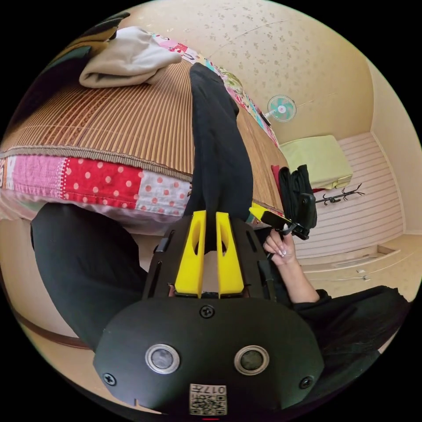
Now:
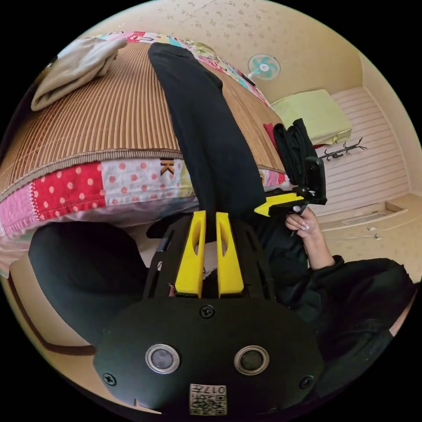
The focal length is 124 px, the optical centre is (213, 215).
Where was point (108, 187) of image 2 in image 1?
[142, 193]
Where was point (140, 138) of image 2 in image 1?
[178, 160]
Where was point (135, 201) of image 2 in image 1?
[160, 212]
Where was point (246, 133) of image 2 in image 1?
[256, 172]
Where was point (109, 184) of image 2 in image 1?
[144, 191]
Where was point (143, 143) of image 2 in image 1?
[179, 165]
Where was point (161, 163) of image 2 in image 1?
[190, 187]
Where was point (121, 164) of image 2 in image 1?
[160, 178]
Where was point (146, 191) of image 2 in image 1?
[171, 207]
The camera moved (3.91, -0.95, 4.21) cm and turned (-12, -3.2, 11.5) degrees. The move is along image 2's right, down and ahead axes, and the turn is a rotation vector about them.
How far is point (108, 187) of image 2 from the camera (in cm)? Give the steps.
Same point in image 1: (142, 193)
Lens distortion: too large to triangulate
Depth ≈ 14.3 cm
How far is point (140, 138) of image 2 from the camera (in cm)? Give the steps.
Same point in image 1: (178, 160)
Lens distortion: too large to triangulate
Depth ≈ 16.2 cm
